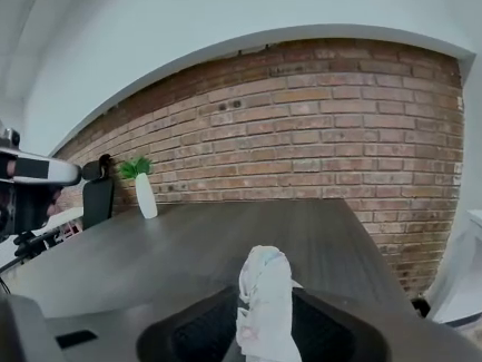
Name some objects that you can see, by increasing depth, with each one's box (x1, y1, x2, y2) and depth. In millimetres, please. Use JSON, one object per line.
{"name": "green plant", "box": [120, 156, 153, 179], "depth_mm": 621}
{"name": "white vase", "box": [136, 174, 158, 218], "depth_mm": 679}

